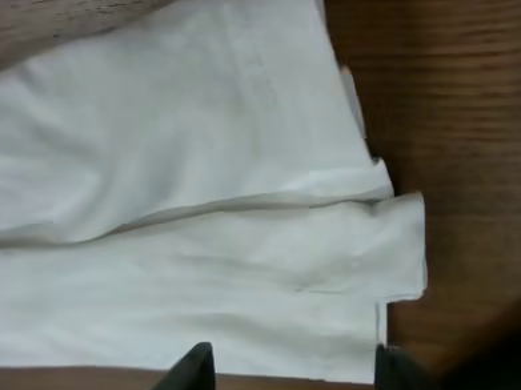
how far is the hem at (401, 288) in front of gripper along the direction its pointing 6.7 centimeters
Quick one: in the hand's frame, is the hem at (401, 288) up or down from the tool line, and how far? down: 2.7 centimeters
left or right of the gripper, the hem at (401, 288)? right
